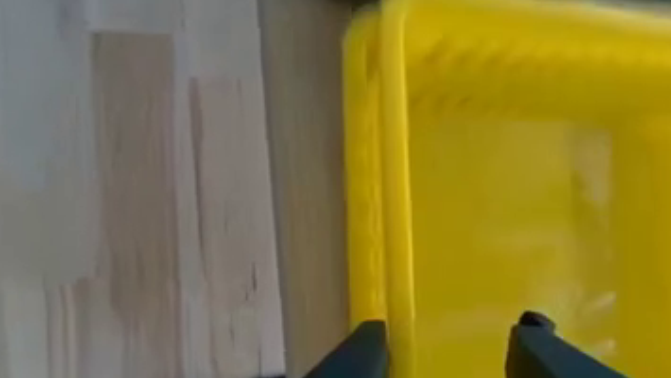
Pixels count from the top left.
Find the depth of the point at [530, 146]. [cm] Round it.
18

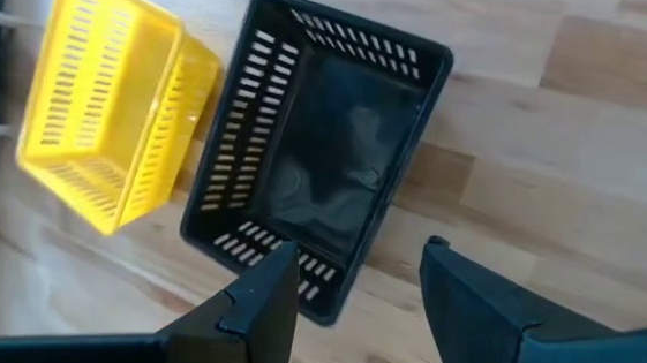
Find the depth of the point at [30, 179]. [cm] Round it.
37

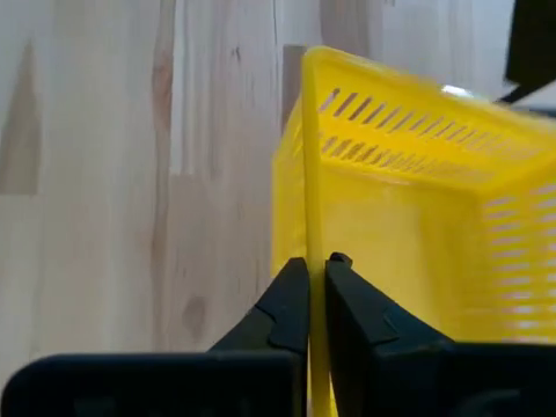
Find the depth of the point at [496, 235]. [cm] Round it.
22

